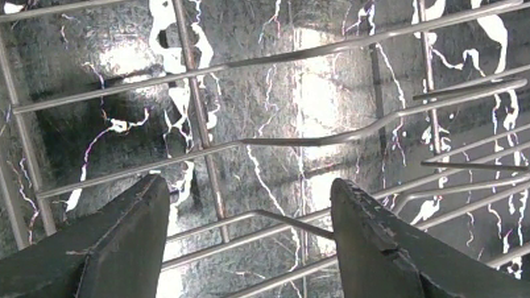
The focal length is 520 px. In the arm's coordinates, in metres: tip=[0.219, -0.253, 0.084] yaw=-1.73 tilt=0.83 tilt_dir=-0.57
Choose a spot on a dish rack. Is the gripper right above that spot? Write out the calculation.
Dish rack: at (510, 177)
Where the gripper would land: (182, 152)
Offset right in the picture ≈ 0.190 m
Offset up in the picture ≈ -0.025 m
Picture right, in the arm's axes = (cos(yaw), sin(yaw)) = (cos(-1.73), sin(-1.73)) = (-0.159, -0.987)
Picture up, in the arm's axes = (-sin(yaw), cos(yaw)) = (0.987, -0.159)
Move = offset right × picture right + offset up × picture up = 0.190 × (-0.159, -0.987) + (-0.025) × (0.987, -0.159) = (-0.055, -0.184) m
New position = tip + move = (0.219, -0.253) + (-0.055, -0.184) = (0.164, -0.437) m
Length of the move = √((-0.055)² + (-0.184)²) = 0.192 m
Lined up (within 0.02 m)? 0.192 ≥ 0.02, so no
